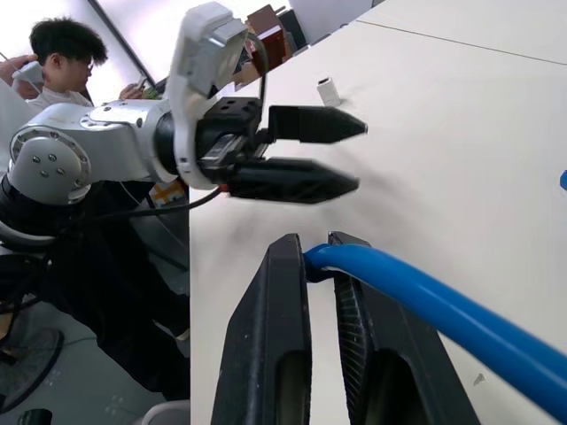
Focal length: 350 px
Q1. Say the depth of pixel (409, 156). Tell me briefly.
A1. It's roughly 12.8 in from the lens.

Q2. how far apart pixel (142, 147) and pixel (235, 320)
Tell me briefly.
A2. Best guess: 8.0 in.

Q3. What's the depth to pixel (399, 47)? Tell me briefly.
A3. It's roughly 19.7 in from the lens.

